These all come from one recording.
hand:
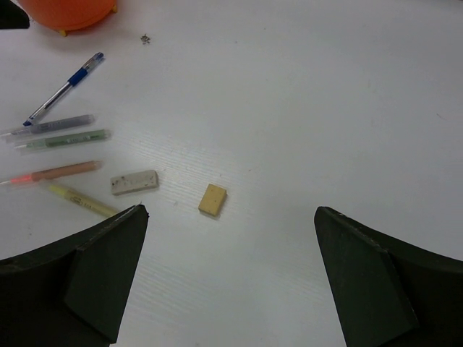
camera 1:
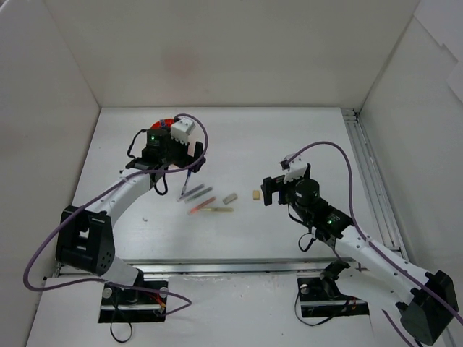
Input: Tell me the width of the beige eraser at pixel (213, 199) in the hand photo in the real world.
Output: 0.025 m
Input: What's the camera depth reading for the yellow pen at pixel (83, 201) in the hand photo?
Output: 0.329 m
